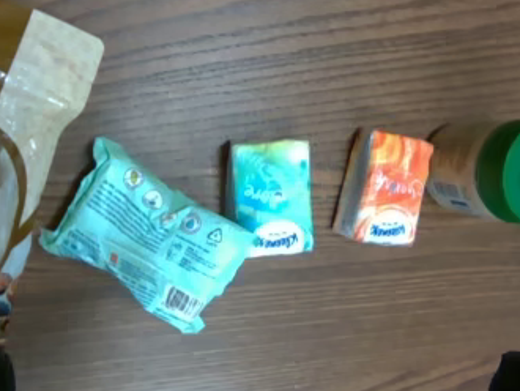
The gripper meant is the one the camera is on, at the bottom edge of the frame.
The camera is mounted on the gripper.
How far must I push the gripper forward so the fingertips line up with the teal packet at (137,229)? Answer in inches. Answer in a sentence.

It's 7.7 inches.

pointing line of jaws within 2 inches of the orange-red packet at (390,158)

No

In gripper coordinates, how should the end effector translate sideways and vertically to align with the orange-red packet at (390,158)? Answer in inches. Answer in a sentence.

You'd move 3.8 inches to the right and 2.3 inches down.

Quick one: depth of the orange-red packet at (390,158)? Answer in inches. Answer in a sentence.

I'd estimate 13.5 inches.

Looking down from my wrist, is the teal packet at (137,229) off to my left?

Yes

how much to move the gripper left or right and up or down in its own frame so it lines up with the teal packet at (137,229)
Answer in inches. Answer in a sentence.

To line the gripper up with the teal packet at (137,229) in its own frame, it should move 2.5 inches to the left and 3.3 inches down.

